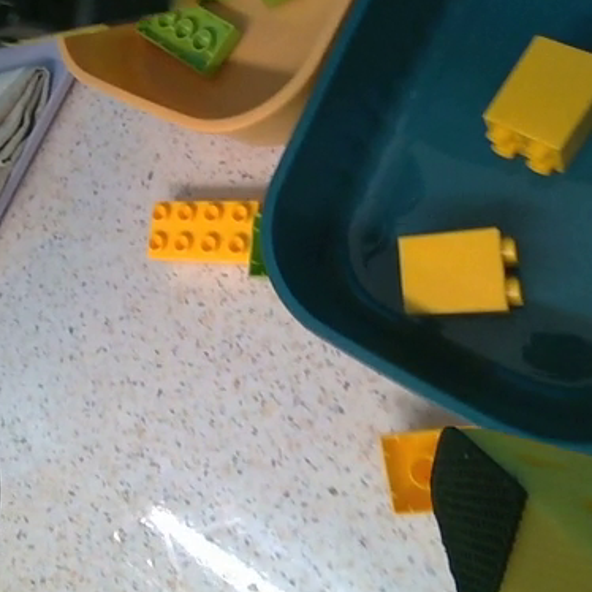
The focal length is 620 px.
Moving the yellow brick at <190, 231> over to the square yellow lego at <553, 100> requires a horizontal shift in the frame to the right.
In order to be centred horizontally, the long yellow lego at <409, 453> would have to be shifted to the left.
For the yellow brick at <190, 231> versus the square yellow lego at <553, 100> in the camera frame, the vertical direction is down.
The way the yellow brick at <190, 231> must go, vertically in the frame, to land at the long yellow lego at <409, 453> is down.
